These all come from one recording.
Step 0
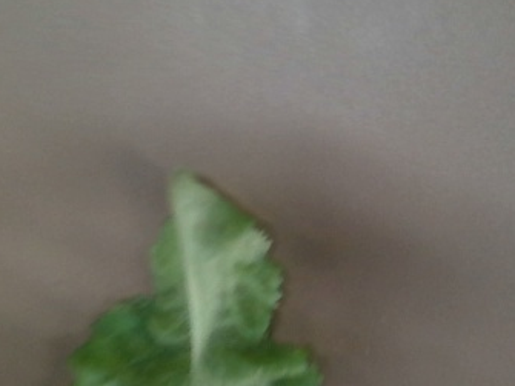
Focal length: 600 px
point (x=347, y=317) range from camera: 10.6 inches
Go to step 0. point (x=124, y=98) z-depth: 10.3 inches
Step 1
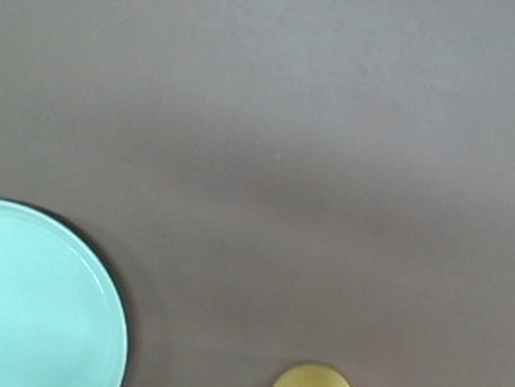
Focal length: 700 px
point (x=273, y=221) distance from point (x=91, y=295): 5.7 inches
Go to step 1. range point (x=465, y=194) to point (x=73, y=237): 10.8 inches
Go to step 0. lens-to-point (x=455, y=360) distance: 10.5 inches
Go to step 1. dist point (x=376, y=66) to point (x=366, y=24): 1.1 inches
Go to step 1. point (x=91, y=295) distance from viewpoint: 20.2 inches
